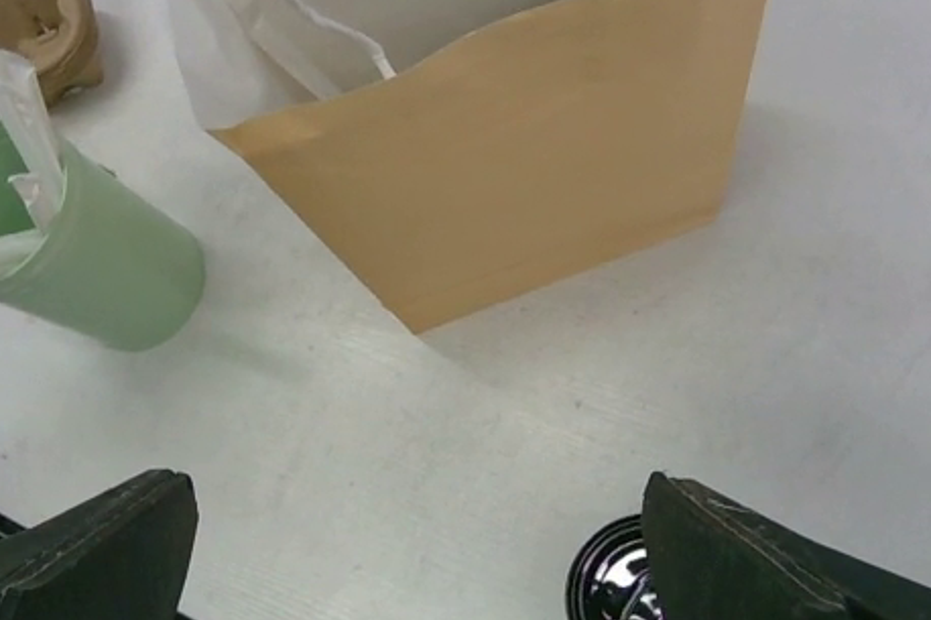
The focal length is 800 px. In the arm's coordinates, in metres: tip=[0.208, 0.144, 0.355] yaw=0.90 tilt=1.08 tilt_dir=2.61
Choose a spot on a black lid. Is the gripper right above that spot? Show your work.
Black lid: pixel (614, 610)
Going straight down, the gripper lands at: (552, 475)
Error right in the picture ≈ 0.035 m
Error up in the picture ≈ -0.073 m
Picture right, in the arm's axes = (cos(yaw), sin(yaw)) = (cos(0.90), sin(0.90)) = (0.622, 0.783)
Picture up, in the arm's axes = (-sin(yaw), cos(yaw)) = (-0.783, 0.622)
Move = error right * picture right + error up * picture up = 0.035 * (0.622, 0.783) + (-0.073) * (-0.783, 0.622) = (0.079, -0.018) m
New position = tip + move = (0.208, 0.144) + (0.079, -0.018) = (0.287, 0.126) m
Length of the move = sqrt(0.079^2 + (-0.018)^2) = 0.081 m
Lined up (within 0.02 m)? 0.081 >= 0.02, so no
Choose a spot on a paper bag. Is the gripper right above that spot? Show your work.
Paper bag: pixel (547, 137)
Going straight down, the gripper lands at: (552, 475)
Error right in the picture ≈ 0.016 m
Error up in the picture ≈ 0.139 m
Picture right, in the arm's axes = (cos(yaw), sin(yaw)) = (cos(0.90), sin(0.90)) = (0.622, 0.783)
Picture up, in the arm's axes = (-sin(yaw), cos(yaw)) = (-0.783, 0.622)
Move = error right * picture right + error up * picture up = 0.016 * (0.622, 0.783) + 0.139 * (-0.783, 0.622) = (-0.099, 0.099) m
New position = tip + move = (0.208, 0.144) + (-0.099, 0.099) = (0.109, 0.243) m
Length of the move = sqrt((-0.099)^2 + 0.099^2) = 0.140 m
Lined up (within 0.02 m)? 0.140 >= 0.02, so no
